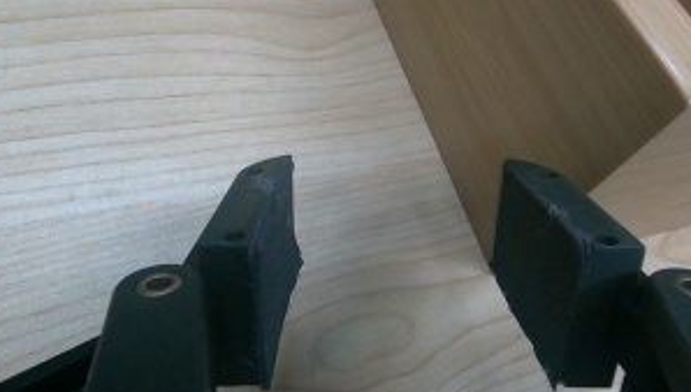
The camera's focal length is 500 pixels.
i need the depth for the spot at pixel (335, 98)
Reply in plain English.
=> From the viewpoint of this photo, the spot at pixel (335, 98) is 15.7 centimetres away.
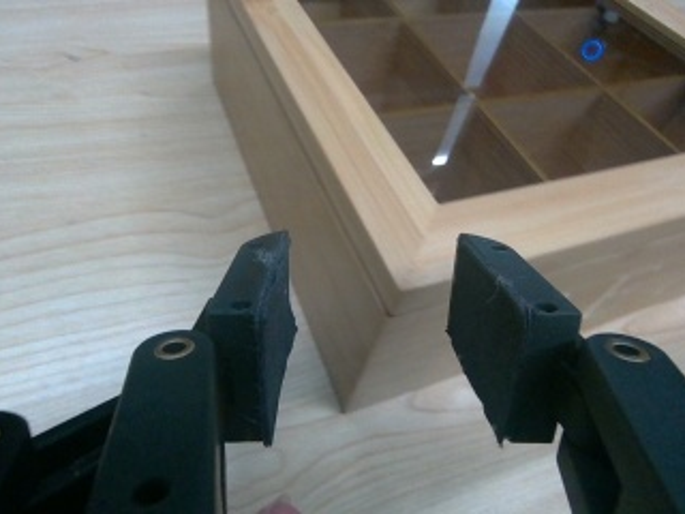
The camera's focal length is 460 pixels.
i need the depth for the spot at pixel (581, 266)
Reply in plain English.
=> From the viewpoint of this photo, the spot at pixel (581, 266) is 14.9 centimetres away.
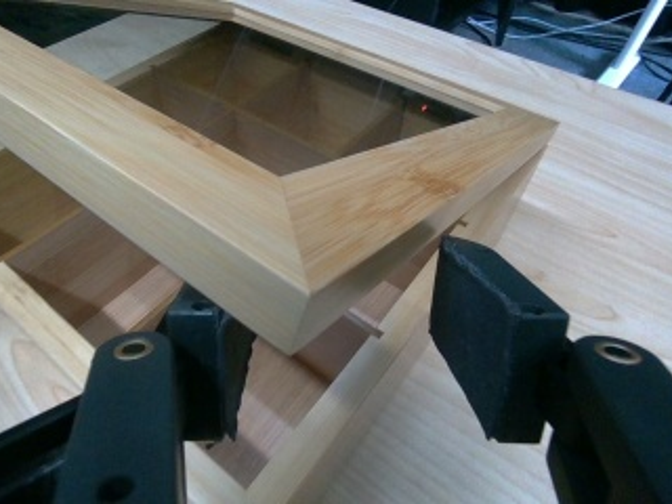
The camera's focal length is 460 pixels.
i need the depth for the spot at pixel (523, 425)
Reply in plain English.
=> From the viewpoint of this photo, the spot at pixel (523, 425) is 8.0 centimetres away.
